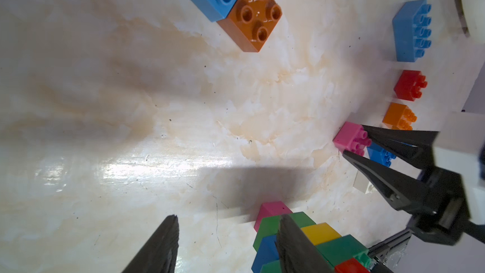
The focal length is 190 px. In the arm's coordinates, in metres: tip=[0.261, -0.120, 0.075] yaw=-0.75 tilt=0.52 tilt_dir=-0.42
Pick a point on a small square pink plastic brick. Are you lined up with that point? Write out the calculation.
Small square pink plastic brick: pixel (351, 139)
Spot straight below the gripper: (187, 166)
Gap right in the image ≈ 0.198 m
Gap up in the image ≈ -0.013 m, ignoring height (the point only appears above the landing spot because of the viewpoint)
Image right, in the arm's axes = (cos(yaw), sin(yaw)) = (cos(-0.75), sin(-0.75)) = (0.732, -0.682)
Image up, in the arm's axes = (-sin(yaw), cos(yaw)) = (0.682, 0.732)
Move = gap right * image right + gap up * image up = 0.198 * (0.732, -0.682) + (-0.013) * (0.682, 0.732) = (0.136, -0.145) m
Goal = tip + move = (0.261, -0.120) + (0.136, -0.145) = (0.397, -0.265) m
Length of the move = sqrt(0.136^2 + (-0.145)^2) = 0.199 m
Lined up (within 0.02 m)? 0.199 >= 0.02, so no
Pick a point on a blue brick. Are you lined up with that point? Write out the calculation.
Blue brick: pixel (411, 21)
Spot straight below the gripper: (187, 166)
Gap right in the image ≈ 0.268 m
Gap up in the image ≈ 0.113 m
Image right, in the arm's axes = (cos(yaw), sin(yaw)) = (cos(-0.75), sin(-0.75)) = (0.732, -0.682)
Image up, in the arm's axes = (-sin(yaw), cos(yaw)) = (0.682, 0.732)
Move = gap right * image right + gap up * image up = 0.268 * (0.732, -0.682) + 0.113 * (0.682, 0.732) = (0.273, -0.100) m
Goal = tip + move = (0.261, -0.120) + (0.273, -0.100) = (0.534, -0.220) m
Length of the move = sqrt(0.273^2 + (-0.100)^2) = 0.291 m
Lined up (within 0.02 m)? 0.291 >= 0.02, so no
